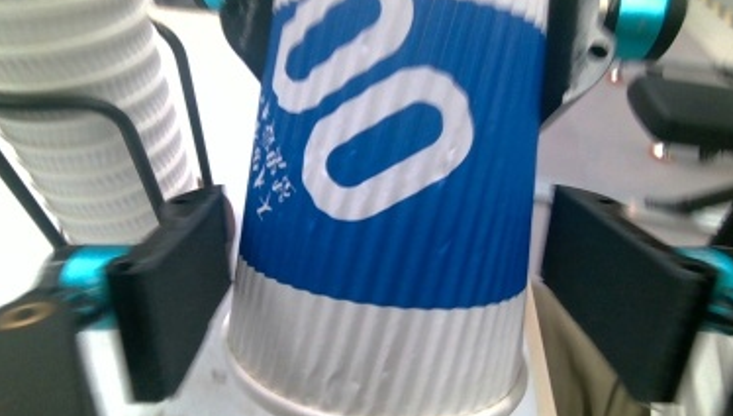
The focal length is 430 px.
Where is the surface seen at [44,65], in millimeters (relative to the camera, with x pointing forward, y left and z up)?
(152, 120, 53)

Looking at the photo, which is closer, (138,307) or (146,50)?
(138,307)

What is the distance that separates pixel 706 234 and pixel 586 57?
4.526 feet

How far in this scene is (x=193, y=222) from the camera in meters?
0.082

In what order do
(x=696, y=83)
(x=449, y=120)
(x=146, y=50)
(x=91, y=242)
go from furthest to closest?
(x=696, y=83)
(x=91, y=242)
(x=146, y=50)
(x=449, y=120)

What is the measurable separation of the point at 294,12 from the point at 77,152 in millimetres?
157

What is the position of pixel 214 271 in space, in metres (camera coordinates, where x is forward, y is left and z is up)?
(0.090, 0.033, -0.014)

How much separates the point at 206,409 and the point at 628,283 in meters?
0.198

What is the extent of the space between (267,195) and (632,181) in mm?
1526

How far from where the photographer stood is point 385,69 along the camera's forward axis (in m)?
0.067

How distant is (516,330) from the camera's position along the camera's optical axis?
0.266 feet

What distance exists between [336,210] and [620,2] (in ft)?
0.240

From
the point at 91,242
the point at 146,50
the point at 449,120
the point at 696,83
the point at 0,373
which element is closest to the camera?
the point at 0,373

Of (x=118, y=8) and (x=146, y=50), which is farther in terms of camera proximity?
(x=146, y=50)

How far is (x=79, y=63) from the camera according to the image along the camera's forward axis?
158 millimetres

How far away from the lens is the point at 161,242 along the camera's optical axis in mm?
75

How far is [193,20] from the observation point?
0.528 meters

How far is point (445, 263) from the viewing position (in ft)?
0.230

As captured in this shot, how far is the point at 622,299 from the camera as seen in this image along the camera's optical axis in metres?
0.077

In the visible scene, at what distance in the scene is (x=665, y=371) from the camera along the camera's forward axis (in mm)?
66

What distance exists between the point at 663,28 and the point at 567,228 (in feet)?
0.147

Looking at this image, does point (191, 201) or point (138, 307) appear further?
point (191, 201)

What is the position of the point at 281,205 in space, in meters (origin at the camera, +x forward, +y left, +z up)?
(0.073, 0.015, 0.000)
